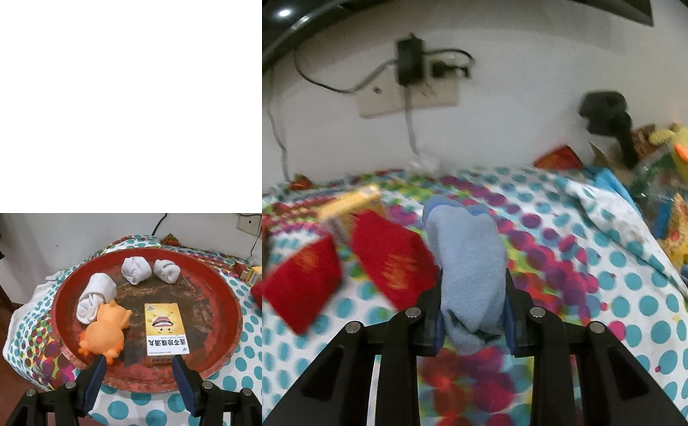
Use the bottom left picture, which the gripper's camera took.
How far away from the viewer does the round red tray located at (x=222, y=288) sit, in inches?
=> 9.3 inches.
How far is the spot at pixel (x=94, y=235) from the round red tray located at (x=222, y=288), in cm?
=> 49.4 centimeters.
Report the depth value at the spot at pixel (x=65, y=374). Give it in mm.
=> 174 millimeters.
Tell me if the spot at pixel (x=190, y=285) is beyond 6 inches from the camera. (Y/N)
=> Y.
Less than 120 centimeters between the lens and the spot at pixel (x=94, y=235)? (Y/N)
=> Y.
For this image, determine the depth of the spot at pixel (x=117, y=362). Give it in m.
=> 0.184 meters.
